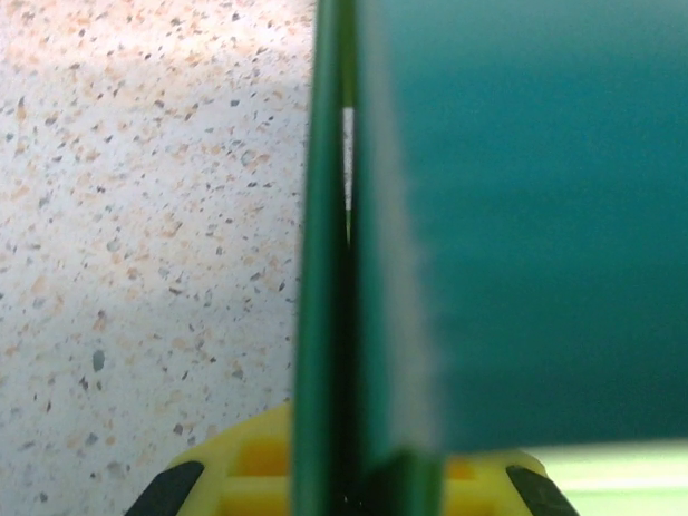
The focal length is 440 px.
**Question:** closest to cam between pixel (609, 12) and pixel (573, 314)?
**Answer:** pixel (573, 314)

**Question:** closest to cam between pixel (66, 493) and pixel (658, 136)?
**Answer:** pixel (66, 493)

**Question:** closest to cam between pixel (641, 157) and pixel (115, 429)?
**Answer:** pixel (115, 429)

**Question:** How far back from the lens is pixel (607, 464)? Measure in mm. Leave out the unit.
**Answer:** 109

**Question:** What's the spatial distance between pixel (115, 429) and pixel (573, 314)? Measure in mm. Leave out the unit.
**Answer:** 127

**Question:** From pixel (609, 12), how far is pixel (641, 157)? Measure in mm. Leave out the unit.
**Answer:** 64

